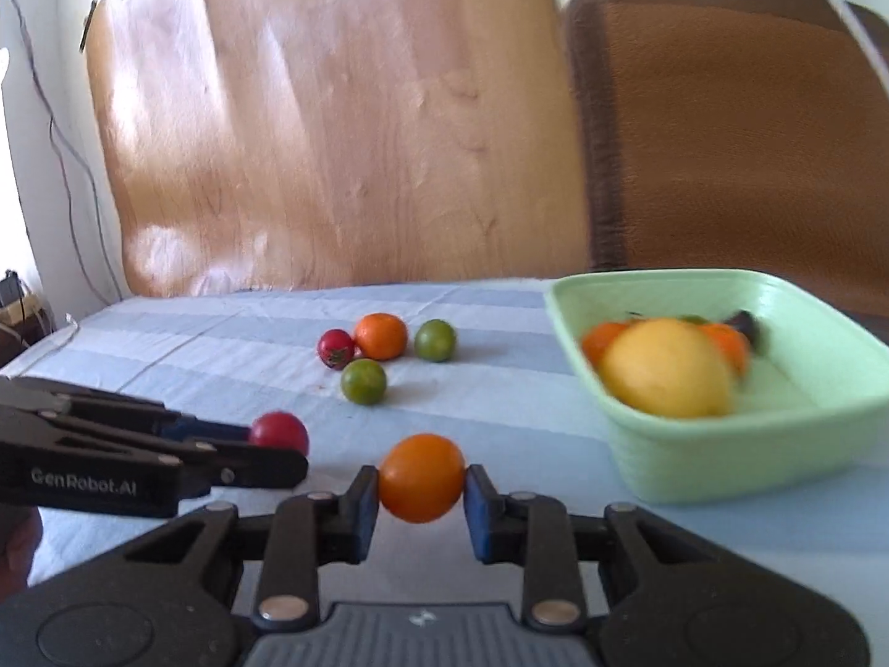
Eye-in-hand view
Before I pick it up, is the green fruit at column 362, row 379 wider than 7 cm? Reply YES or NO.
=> NO
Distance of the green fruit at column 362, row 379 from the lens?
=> 26.6 cm
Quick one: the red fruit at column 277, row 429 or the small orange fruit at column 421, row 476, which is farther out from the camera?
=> the red fruit
